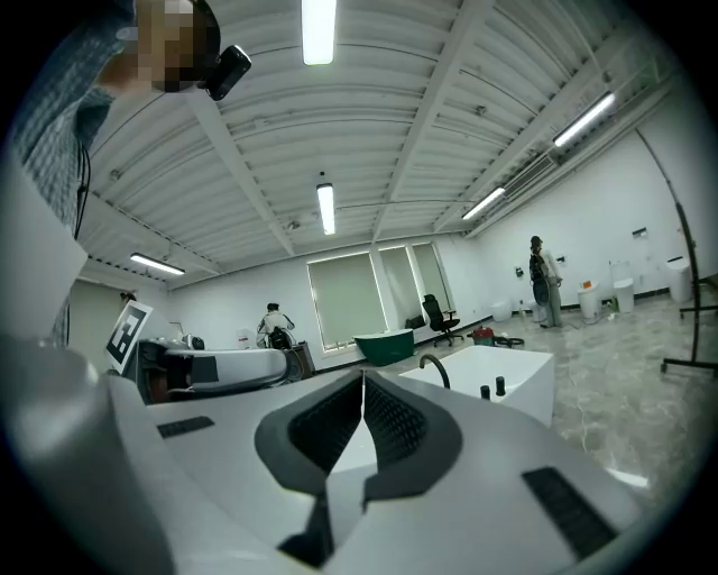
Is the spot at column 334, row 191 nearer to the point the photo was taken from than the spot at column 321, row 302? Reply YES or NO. YES
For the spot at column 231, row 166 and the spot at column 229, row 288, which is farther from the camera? spot at column 229, row 288
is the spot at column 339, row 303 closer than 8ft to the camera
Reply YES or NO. NO
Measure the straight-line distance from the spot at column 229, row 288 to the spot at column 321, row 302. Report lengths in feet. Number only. 7.8
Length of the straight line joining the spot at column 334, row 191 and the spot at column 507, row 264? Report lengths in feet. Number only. 15.1
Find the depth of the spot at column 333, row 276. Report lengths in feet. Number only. 13.3
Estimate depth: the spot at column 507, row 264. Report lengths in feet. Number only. 12.1
